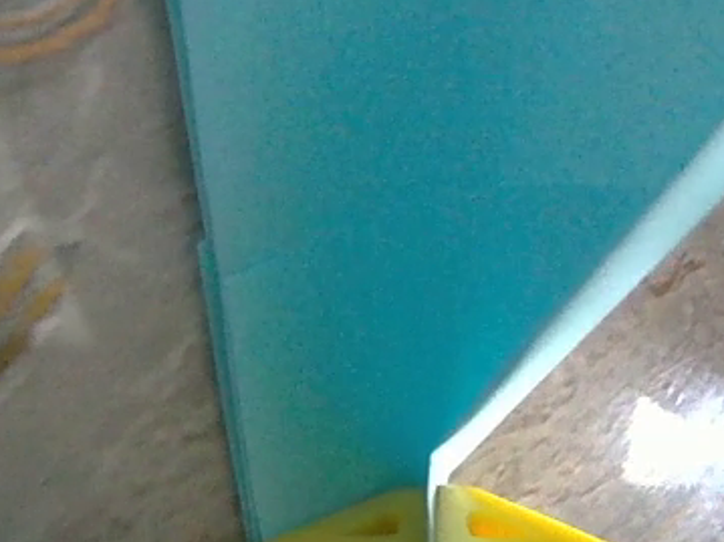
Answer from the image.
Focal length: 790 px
Prompt: Tell me the distance from the viewpoint to the plane @ (531, 55).
A) 43.8 cm
B) 14.6 cm
C) 25.3 cm
D) 8.4 cm
Response: D) 8.4 cm

Prompt: So is point (178, 33) further from the camera than 5 cm, would you say?
A) No
B) Yes
Response: B) Yes

Prompt: When you look at this picture and think about how far things are from the camera, which would you say is nearer, point (236, 484) or point (688, 341)?
A) point (236, 484)
B) point (688, 341)
Response: A) point (236, 484)

Prompt: depth of point (128, 448)
A) 12.1 cm
B) 7.1 cm
Response: B) 7.1 cm

Prompt: How far back from the lens is point (228, 295)?
A) 0.8 cm
B) 1.7 cm
C) 7.2 cm
D) 3.5 cm
Response: C) 7.2 cm

Prompt: How much distance lies between point (128, 448) and the plane @ (531, 55), point to point?
A) 1.2 cm
B) 2.6 cm
C) 5.6 cm
Response: C) 5.6 cm

Prompt: What's the depth of point (565, 29) in this frame?
A) 1.1 cm
B) 8.5 cm
C) 2.1 cm
D) 4.3 cm
Response: B) 8.5 cm

Prompt: Estimate the camera's range to point (517, 325).
A) 5.1 cm
B) 9.6 cm
C) 2.7 cm
Response: B) 9.6 cm

